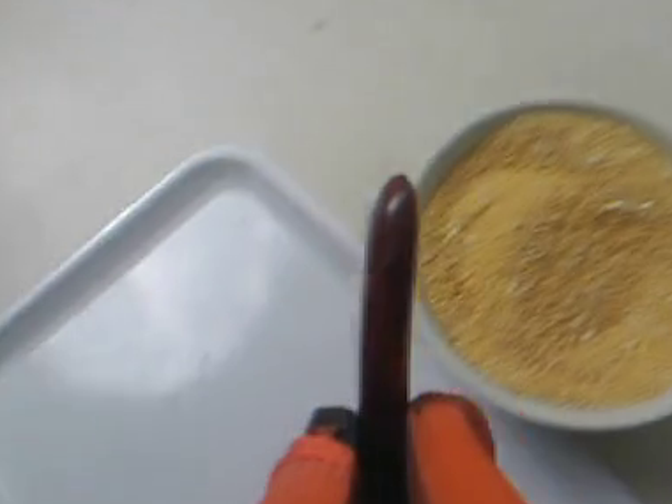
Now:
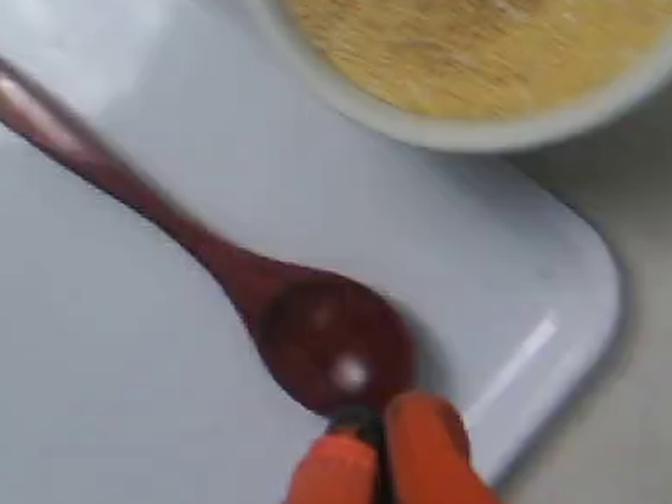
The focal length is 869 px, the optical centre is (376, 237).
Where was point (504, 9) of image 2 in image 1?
[579, 330]
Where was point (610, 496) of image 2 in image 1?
out of view
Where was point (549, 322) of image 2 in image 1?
out of view
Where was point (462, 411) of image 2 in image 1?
out of view
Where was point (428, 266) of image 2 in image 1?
out of view
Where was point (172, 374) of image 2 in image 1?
out of view
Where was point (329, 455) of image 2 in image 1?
on the gripper
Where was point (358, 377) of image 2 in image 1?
out of view
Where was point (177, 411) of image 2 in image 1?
out of view
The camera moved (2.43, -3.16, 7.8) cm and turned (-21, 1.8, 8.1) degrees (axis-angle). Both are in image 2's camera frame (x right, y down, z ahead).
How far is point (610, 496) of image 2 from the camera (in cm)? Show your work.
In image 1: out of view, so can't triangulate
Depth by eye ≈ 26.2 cm
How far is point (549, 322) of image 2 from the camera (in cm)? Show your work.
In image 1: out of view, so can't triangulate
Depth by eye ≈ 26.0 cm
